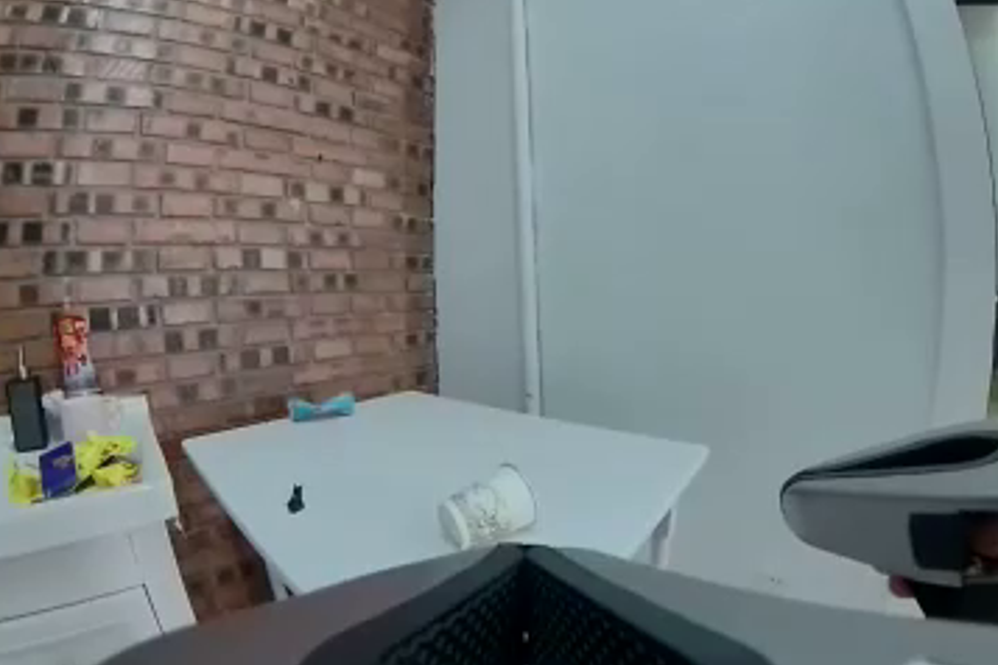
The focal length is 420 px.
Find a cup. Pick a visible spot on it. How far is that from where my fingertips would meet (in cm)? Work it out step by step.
Where the fingertips would meet: at (548, 530), depth ~ 11.0 cm
Cup: at (496, 507), depth ~ 40.8 cm
Ahead = object depth - fingertip depth = 40.8 - 11.0 = 29.8 cm
Right of the fingertips ~ -3.2 cm
Down from the fingertips ~ 11.9 cm
Distance = sqrt(ahead**2 + right**2 + down**2) = sqrt(29.8**2 + (-3.2)**2 + 11.9**2) = 32.2 cm
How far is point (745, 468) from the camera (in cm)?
79.8
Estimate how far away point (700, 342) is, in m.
0.84
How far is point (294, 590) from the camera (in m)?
0.33
